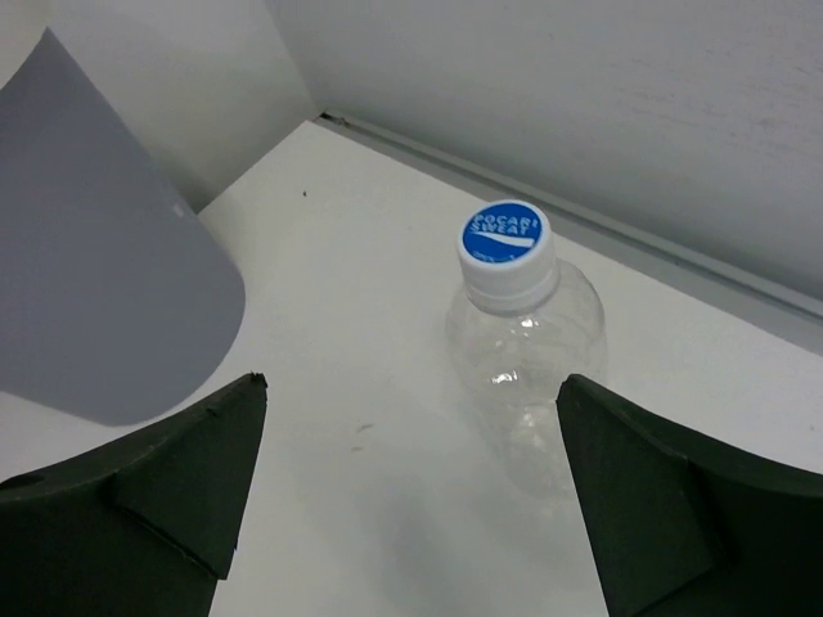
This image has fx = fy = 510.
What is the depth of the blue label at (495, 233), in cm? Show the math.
Real size ~ 2.4 cm
Opposite edges: (463, 233), (540, 233)
Apparent size = 540 - 463 = 77 px
Distance from the camera = focal length * real size / apparent size = 510 * 2.4 / 77 = 15.9 cm
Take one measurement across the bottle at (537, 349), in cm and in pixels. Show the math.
Real size ~ 6.1 cm
Opposite edges: (449, 349), (606, 349)
Apparent size = 606 - 449 = 157 px
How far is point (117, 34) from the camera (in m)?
0.520
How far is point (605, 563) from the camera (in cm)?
11.4
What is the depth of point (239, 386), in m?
0.134
